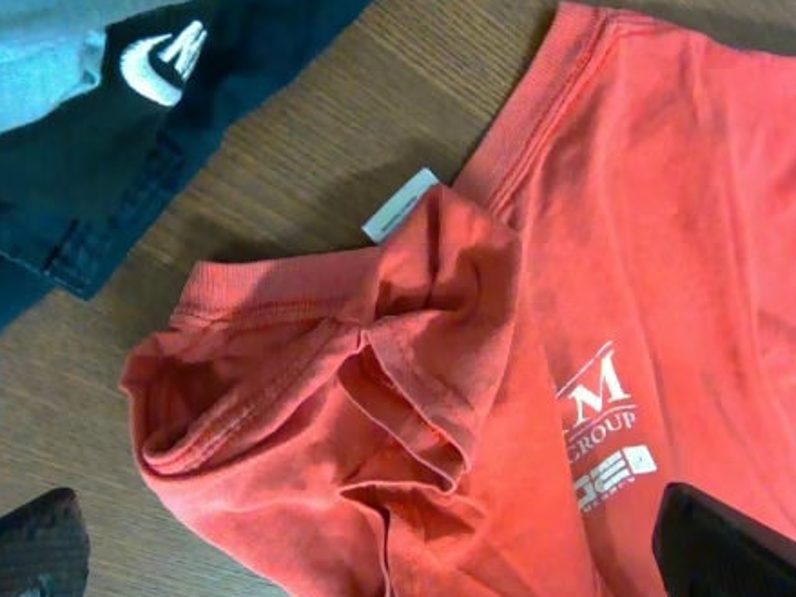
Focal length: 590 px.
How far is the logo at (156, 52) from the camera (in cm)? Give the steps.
Real span ≈ 1.5 cm
Endpoints: (135, 43), (193, 69)
Span in pixels = √((193 − 135)² + (69 − 43)²) = 64 px
Depth = focal length × real span / span in pixels = 590 × 1.5 / 64 = 13.8 cm
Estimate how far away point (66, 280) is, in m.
0.164
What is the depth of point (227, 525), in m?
0.211
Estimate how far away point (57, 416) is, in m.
0.194
